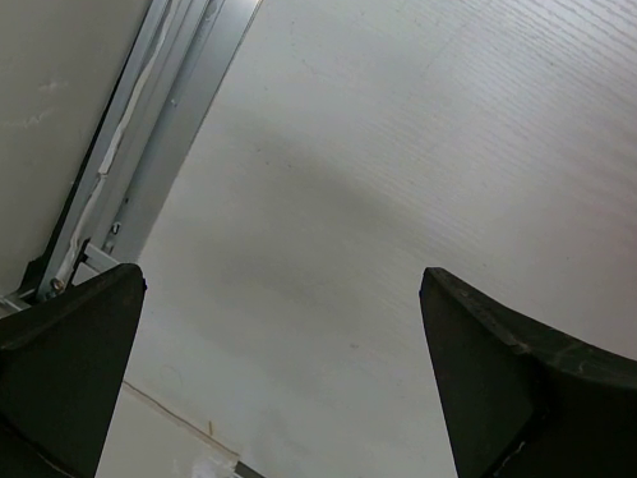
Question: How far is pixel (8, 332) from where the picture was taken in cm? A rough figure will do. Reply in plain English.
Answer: The depth is 9 centimeters.

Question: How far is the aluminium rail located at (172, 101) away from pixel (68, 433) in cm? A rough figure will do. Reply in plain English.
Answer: I'd say 26 centimeters.

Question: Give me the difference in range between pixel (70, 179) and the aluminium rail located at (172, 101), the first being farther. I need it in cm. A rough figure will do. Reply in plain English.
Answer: I'd say 6 centimeters.

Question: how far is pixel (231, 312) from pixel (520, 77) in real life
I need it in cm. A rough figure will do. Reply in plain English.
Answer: Approximately 23 centimeters.

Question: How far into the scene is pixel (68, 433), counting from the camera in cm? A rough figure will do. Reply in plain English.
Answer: 10 centimeters from the camera.

